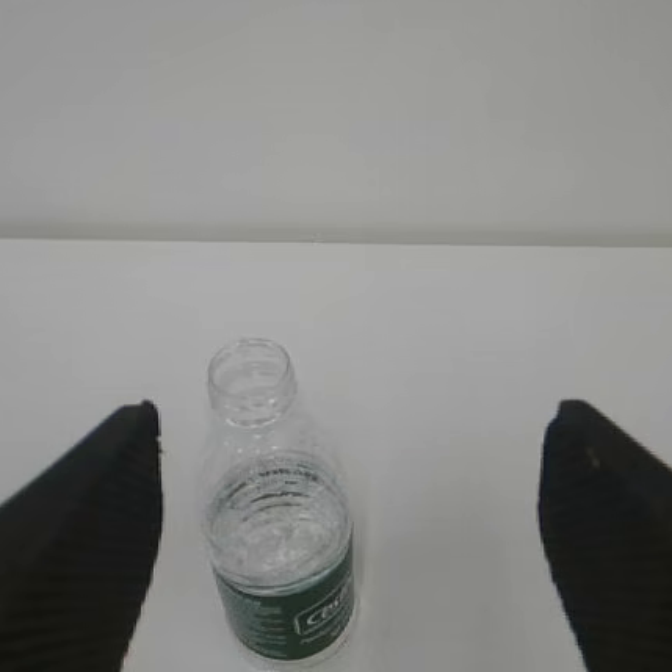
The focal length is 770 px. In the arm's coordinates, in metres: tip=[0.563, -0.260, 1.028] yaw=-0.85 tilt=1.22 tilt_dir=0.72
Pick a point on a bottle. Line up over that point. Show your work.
Bottle: at (273, 509)
Spot straight below the gripper: below the image
Gap right in the image: about -0.025 m
Gap up in the image: about 0.075 m
Image right, in the arm's axes = (cos(yaw), sin(yaw)) = (cos(-0.85), sin(-0.85)) = (0.660, -0.751)
Image up, in the arm's axes = (-sin(yaw), cos(yaw)) = (0.751, 0.660)
Move = gap right * image right + gap up * image up = -0.025 * (0.660, -0.751) + 0.075 * (0.751, 0.660) = (0.040, 0.068) m
Goal = tip + move = (0.563, -0.260) + (0.040, 0.068) = (0.603, -0.192) m
Length of the move = sqrt(0.040^2 + 0.068^2) = 0.079 m
Lined up already (within 0.02 m)? 0.079 >= 0.02, so no
